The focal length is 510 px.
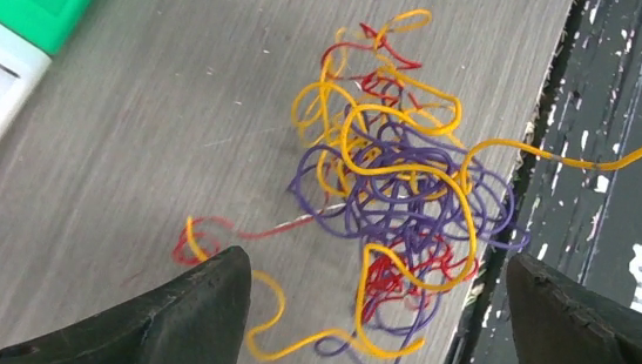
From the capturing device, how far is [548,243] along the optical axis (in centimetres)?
32.1

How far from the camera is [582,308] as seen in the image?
3.56 inches

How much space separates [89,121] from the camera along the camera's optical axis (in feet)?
0.933

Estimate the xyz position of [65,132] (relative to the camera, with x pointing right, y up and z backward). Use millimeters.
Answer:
(-132, 26, -282)

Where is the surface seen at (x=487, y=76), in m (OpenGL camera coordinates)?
(0.110, 0.070, -0.326)

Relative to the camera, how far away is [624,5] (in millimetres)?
350

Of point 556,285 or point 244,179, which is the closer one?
point 556,285

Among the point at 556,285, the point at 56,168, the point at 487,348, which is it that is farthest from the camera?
the point at 487,348

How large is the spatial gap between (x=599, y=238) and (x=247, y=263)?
0.274m

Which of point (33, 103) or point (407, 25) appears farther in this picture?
point (407, 25)

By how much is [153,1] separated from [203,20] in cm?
2.8

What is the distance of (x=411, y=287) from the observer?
30.3 centimetres

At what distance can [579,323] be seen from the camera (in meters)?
0.086

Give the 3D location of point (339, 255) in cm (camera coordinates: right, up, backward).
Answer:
(1.2, -4.3, -29.9)

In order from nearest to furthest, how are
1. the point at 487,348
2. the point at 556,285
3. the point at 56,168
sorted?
the point at 556,285, the point at 56,168, the point at 487,348

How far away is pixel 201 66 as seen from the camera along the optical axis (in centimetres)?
29.7

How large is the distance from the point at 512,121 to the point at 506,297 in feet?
0.381

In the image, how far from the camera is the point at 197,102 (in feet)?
0.965

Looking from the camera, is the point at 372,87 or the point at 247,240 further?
the point at 372,87

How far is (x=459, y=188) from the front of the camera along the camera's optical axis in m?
0.305

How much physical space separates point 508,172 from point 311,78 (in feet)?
0.462

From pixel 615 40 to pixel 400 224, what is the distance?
0.213 m

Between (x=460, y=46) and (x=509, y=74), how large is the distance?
0.039 metres
